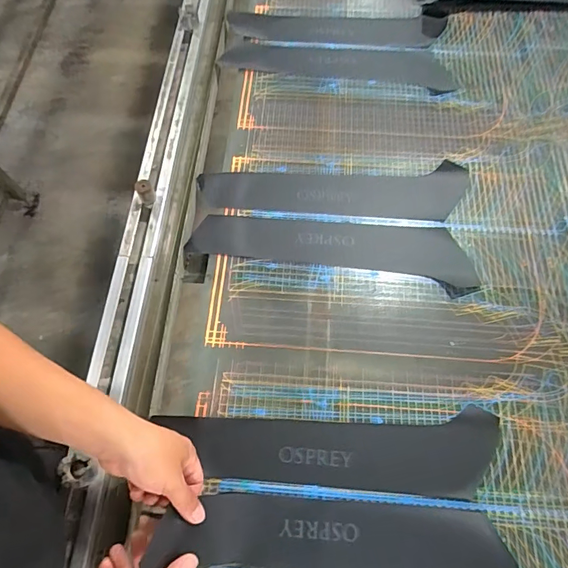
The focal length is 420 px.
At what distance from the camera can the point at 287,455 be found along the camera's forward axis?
528 millimetres

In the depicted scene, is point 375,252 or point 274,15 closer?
point 375,252

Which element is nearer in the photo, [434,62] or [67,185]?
[434,62]

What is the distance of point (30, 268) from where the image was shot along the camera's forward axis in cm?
145.6

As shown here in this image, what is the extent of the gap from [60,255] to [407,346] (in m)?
1.33

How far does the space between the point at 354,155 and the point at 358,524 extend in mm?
559

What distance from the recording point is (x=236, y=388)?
0.56m

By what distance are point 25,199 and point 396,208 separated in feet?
4.47

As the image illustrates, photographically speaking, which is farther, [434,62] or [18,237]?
[18,237]

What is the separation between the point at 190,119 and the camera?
0.75m

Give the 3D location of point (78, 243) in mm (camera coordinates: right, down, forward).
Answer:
(-736, -146, 1516)

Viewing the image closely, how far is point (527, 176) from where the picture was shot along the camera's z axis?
28.29 inches

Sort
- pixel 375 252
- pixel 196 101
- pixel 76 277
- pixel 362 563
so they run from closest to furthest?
pixel 362 563 → pixel 375 252 → pixel 196 101 → pixel 76 277

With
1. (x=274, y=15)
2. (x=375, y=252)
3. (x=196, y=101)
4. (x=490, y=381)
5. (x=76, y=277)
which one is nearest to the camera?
(x=490, y=381)

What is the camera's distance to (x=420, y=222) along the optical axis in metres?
0.67

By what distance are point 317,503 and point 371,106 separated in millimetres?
674

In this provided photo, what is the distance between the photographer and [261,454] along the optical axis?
0.53m

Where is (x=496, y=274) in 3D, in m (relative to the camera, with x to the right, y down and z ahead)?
(0.323, -0.015, 0.637)

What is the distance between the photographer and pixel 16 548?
1.012 ft

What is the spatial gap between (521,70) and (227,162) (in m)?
0.63

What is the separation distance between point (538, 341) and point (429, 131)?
0.41 meters

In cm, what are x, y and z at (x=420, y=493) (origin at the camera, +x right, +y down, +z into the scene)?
(16.6, 25.5, 50.7)

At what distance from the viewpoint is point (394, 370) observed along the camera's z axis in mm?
570
